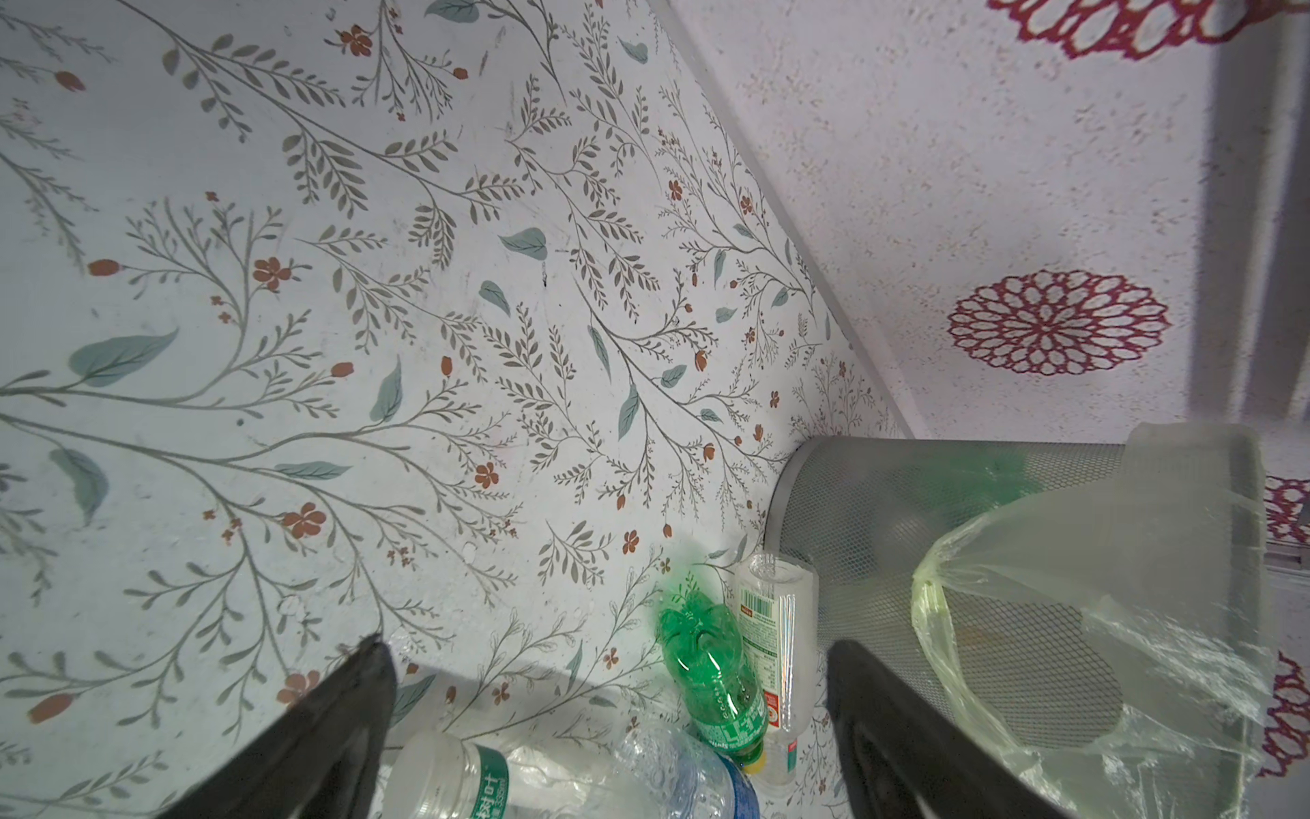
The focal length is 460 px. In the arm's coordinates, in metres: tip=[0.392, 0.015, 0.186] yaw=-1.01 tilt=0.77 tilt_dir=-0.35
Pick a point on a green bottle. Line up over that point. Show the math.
Green bottle: at (707, 661)
Where the gripper would land: (395, 503)
Offset right in the picture ≈ 0.193 m
Offset up in the picture ≈ -0.126 m
Picture right, in the arm's axes = (cos(yaw), sin(yaw)) = (cos(-1.01), sin(-1.01)) = (0.532, -0.847)
Picture up, in the arm's axes = (-sin(yaw), cos(yaw)) = (0.847, 0.532)
Move = offset right × picture right + offset up × picture up = 0.193 × (0.532, -0.847) + (-0.126) × (0.847, 0.532) = (-0.004, -0.231) m
Goal = tip + move = (0.392, 0.015) + (-0.004, -0.231) = (0.388, -0.216) m
Distance to move = √((-0.004)² + (-0.231)²) = 0.231 m
Lined up to begin with (within 0.02 m)? 0.231 ≥ 0.02, so no
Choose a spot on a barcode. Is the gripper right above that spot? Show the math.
Barcode: at (757, 604)
Where the gripper would land: (395, 503)
Offset right in the picture ≈ 0.269 m
Offset up in the picture ≈ -0.113 m
Picture right, in the arm's axes = (cos(yaw), sin(yaw)) = (cos(-1.01), sin(-1.01)) = (0.532, -0.847)
Picture up, in the arm's axes = (-sin(yaw), cos(yaw)) = (0.847, 0.532)
Move = offset right × picture right + offset up × picture up = 0.269 × (0.532, -0.847) + (-0.113) × (0.847, 0.532) = (0.047, -0.288) m
Goal = tip + move = (0.392, 0.015) + (0.047, -0.288) = (0.439, -0.273) m
Distance to move = √(0.047² + (-0.288)²) = 0.292 m
Lined up (within 0.02 m)? 0.292 ≥ 0.02, so no
